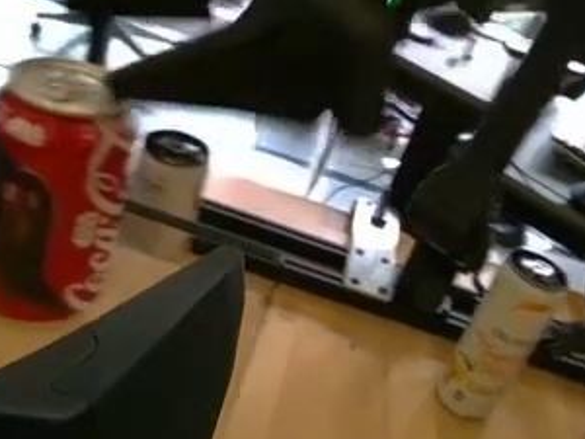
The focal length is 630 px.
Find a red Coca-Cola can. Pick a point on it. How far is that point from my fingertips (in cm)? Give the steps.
Where the fingertips would meet: at (413, 272), depth ≈ 11.0 cm
Red Coca-Cola can: at (61, 129), depth ≈ 26.0 cm
Ahead = object depth − fingertip depth = 26.0 − 11.0 = 15.0 cm
Right of the fingertips ≈ -13.2 cm
Down from the fingertips ≈ -3.2 cm
Distance = √(ahead² + right² + down²) = √(15.0² + (-13.2)² + (-3.2)²) = 20.2 cm
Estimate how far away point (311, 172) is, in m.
2.69
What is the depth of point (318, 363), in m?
0.56
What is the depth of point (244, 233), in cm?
69.0
